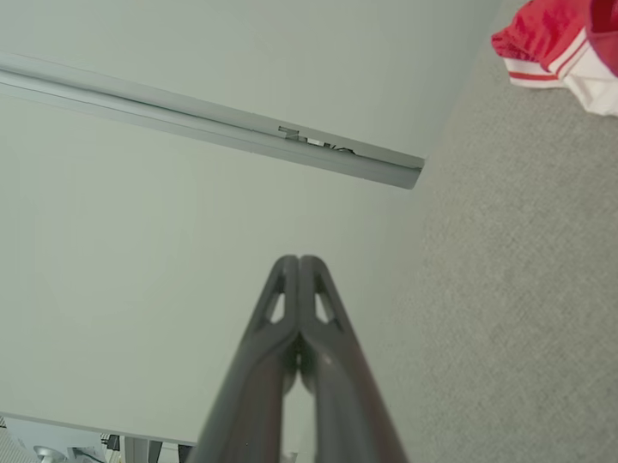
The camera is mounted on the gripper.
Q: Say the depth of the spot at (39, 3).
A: Somewhere near 59.5 centimeters.
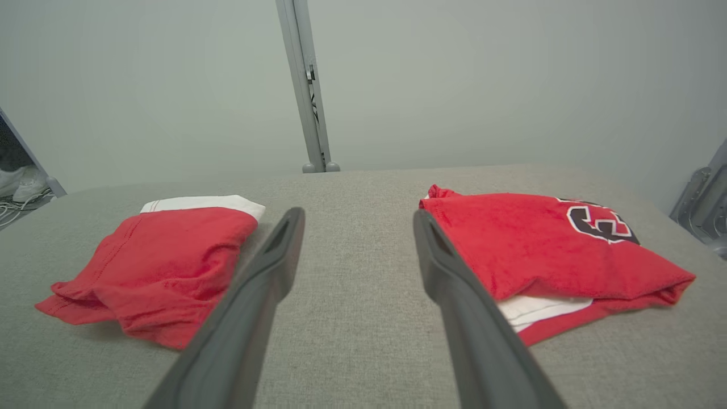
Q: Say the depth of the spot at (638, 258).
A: Somewhere near 23.9 centimeters.
